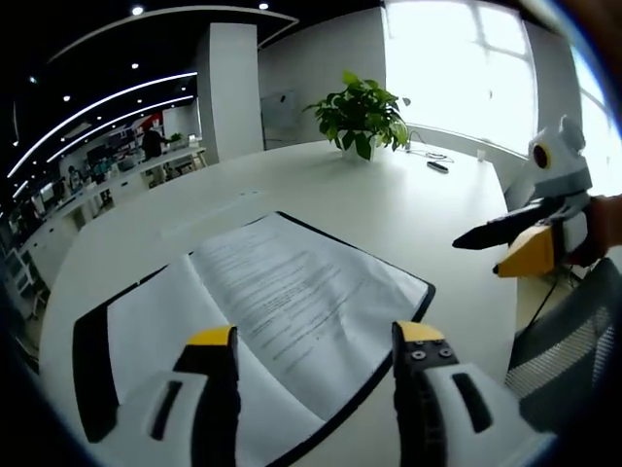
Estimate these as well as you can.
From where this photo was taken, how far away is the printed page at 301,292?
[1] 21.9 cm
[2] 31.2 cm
1
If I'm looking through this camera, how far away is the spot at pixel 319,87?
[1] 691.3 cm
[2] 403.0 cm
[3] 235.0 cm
3
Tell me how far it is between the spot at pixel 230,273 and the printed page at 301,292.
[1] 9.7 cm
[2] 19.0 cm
1
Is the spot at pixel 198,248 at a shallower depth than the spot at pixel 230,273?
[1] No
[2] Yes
1
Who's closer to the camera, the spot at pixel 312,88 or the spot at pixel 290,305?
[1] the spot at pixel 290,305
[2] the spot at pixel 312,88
1
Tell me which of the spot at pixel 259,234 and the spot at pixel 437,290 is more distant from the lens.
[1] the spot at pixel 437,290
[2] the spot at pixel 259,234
2
